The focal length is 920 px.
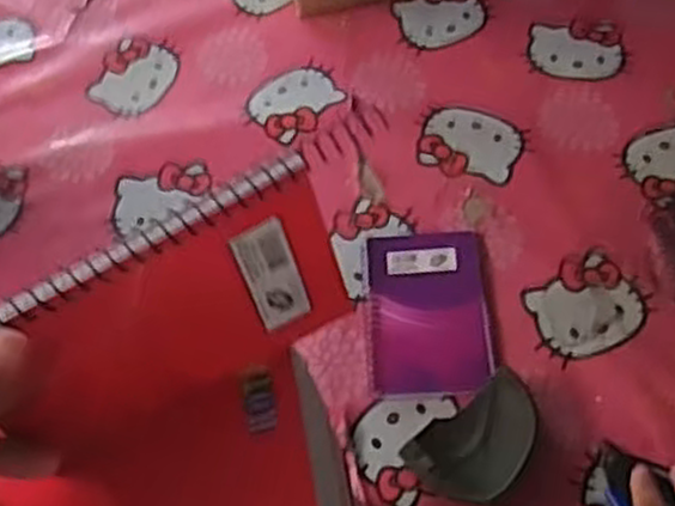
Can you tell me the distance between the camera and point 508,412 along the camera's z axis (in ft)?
1.918

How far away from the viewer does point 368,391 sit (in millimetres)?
627

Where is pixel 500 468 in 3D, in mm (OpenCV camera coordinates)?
(100, 131, 558)

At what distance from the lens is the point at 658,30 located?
2.548 ft

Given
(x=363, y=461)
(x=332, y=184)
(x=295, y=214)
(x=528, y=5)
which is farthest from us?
(x=528, y=5)

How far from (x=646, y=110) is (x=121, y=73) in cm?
44.8

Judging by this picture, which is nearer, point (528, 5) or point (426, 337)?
point (426, 337)

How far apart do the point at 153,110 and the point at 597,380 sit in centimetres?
43.1

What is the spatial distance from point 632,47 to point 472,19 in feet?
0.457

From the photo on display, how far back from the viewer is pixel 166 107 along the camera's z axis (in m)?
0.793

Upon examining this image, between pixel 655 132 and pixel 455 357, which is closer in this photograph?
pixel 455 357

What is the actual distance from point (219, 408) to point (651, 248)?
1.355 ft

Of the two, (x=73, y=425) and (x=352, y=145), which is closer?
(x=73, y=425)

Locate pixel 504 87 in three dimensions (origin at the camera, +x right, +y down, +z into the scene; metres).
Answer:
(0.139, -0.137, 0.759)

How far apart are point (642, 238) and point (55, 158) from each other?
46.8 centimetres

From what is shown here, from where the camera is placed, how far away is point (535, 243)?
674 millimetres

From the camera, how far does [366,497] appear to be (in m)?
0.585

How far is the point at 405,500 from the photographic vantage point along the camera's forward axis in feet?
1.918

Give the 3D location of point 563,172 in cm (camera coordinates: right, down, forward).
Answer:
(17.4, -6.2, 70.5)

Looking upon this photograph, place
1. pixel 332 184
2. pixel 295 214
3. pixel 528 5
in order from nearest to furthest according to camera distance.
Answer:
pixel 295 214 < pixel 332 184 < pixel 528 5

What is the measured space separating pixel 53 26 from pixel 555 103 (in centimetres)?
46.2

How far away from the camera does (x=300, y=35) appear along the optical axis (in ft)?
2.686

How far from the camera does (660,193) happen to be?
2.272 ft
